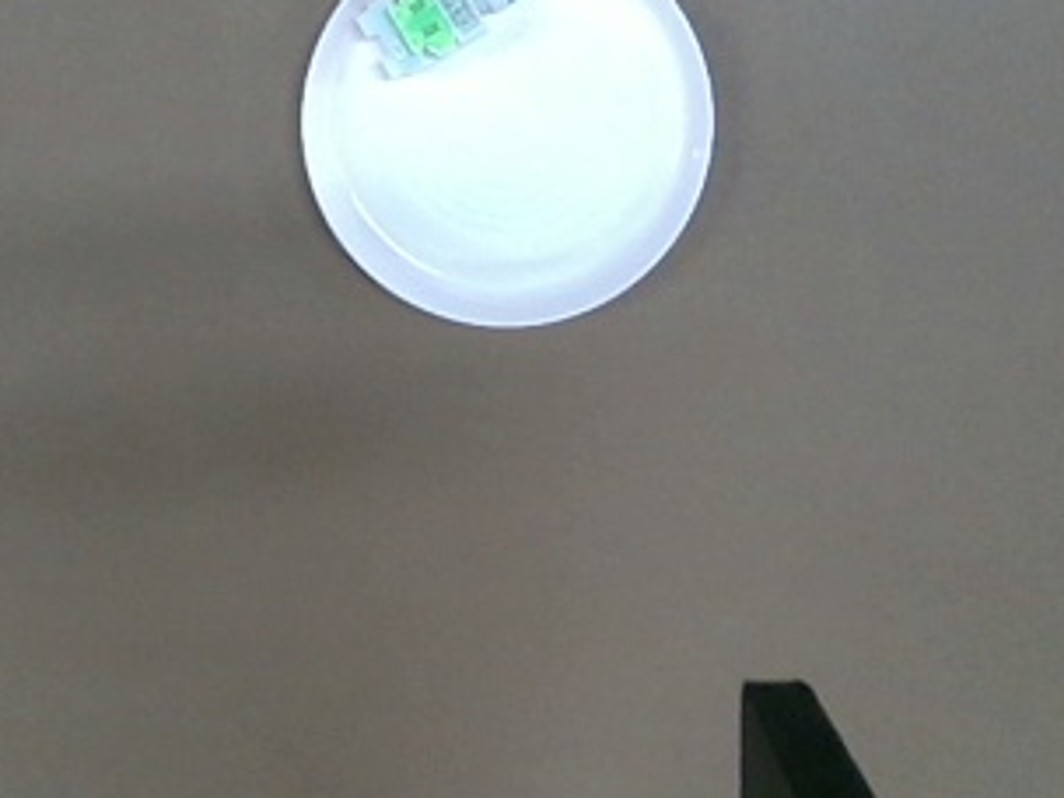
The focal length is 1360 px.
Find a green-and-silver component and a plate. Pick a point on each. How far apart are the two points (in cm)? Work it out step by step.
Green-and-silver component: at (435, 12), depth ≈ 59.1 cm
Plate: at (512, 180), depth ≈ 62.7 cm
Gap across the image ≈ 8.1 cm
Depth gap = 62.7 - 59.1 = 3.6 cm
Straight-line distance = sqrt(gap across the image^2 + depth gap^2) = sqrt(8.1^2 + 3.6^2) = 8.9 cm
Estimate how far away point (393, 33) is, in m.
0.599
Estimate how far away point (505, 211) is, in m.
0.628
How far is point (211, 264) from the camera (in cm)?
64.3
